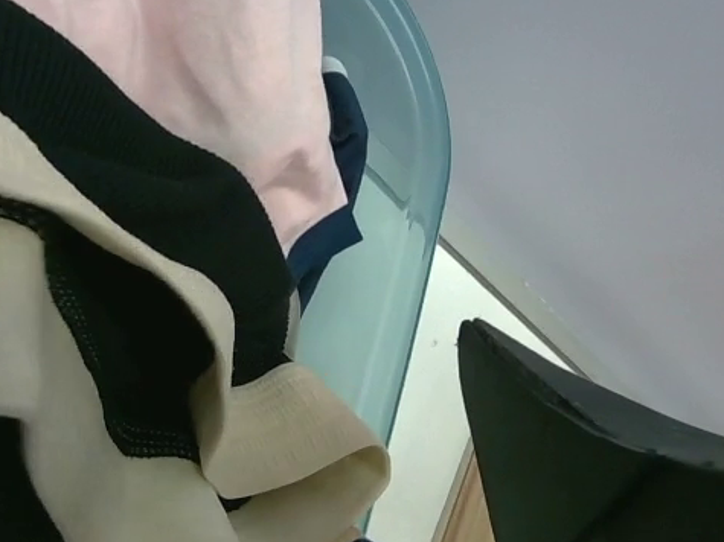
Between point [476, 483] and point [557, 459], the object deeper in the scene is point [476, 483].
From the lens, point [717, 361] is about 405 millimeters away.
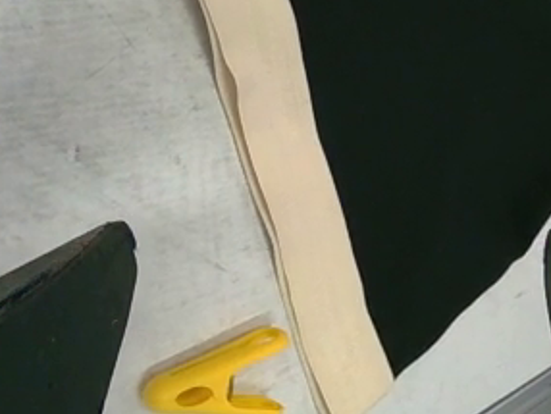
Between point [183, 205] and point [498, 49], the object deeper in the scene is point [498, 49].
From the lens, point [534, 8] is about 360 millimeters away.
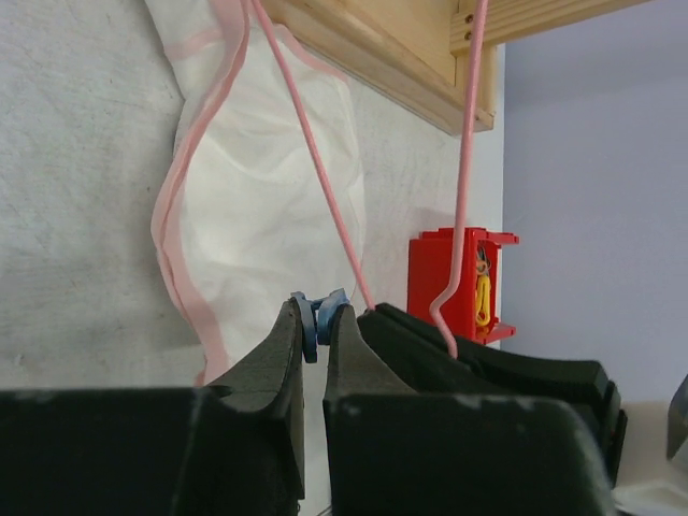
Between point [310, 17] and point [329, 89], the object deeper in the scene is point [329, 89].
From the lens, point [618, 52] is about 638 millimeters away.
